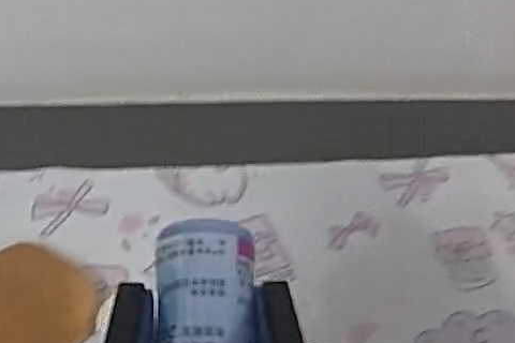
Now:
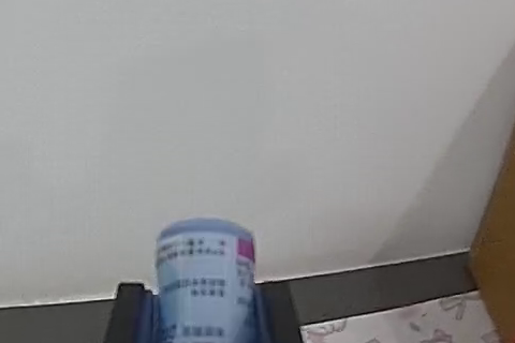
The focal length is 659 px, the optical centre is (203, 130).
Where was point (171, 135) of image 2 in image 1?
out of view
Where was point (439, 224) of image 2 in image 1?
out of view
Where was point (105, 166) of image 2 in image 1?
out of view
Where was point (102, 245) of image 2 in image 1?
[265, 24]
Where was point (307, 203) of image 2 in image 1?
out of view
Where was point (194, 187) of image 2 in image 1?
out of view
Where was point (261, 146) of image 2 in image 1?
out of view
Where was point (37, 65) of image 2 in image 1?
out of view
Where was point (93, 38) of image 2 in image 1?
out of view
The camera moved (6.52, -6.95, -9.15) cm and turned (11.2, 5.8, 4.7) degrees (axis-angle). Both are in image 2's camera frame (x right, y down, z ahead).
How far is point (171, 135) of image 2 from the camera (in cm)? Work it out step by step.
In image 1: out of view, so can't triangulate
Estimated depth ≈ 39.9 cm
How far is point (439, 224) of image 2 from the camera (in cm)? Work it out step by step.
In image 1: out of view, so can't triangulate
Estimated depth ≈ 49.6 cm
